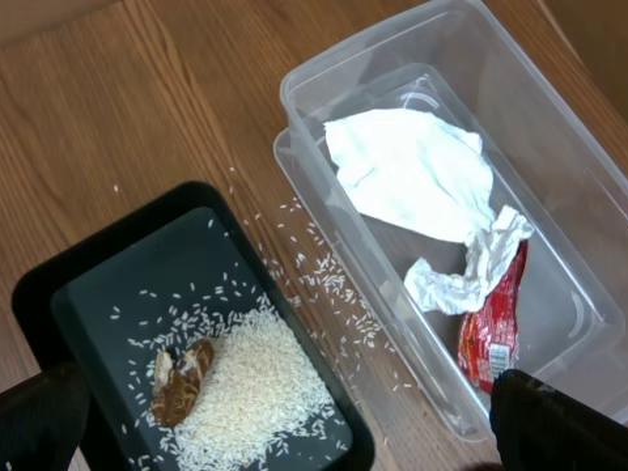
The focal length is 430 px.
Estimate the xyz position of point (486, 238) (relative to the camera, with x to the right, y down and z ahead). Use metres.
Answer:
(0.150, 0.003, 0.379)

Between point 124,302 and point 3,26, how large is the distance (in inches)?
12.08

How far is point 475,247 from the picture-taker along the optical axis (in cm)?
37.9

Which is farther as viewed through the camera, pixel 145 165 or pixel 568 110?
pixel 145 165

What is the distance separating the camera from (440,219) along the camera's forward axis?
39.0 cm

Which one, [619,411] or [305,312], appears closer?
[619,411]

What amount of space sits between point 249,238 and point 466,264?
20.2cm

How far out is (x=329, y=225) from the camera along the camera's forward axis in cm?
40.0

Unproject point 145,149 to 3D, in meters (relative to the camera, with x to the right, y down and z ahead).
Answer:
(-0.164, -0.083, 0.405)

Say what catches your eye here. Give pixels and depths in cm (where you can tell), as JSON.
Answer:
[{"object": "clear tub", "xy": [605, 224]}, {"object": "brown scrap", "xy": [179, 380], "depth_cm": 33.6}, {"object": "napkin", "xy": [408, 170], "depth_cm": 39.7}, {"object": "red wrapper", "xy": [493, 326], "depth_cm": 36.8}]

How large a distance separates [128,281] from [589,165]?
40.1cm

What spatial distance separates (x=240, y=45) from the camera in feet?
1.46

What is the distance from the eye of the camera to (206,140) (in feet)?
1.35

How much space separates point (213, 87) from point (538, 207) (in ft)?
1.12

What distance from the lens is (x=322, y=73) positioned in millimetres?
322

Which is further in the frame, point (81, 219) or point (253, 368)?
point (81, 219)

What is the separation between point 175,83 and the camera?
1.397 feet

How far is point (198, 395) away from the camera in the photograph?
0.34 metres
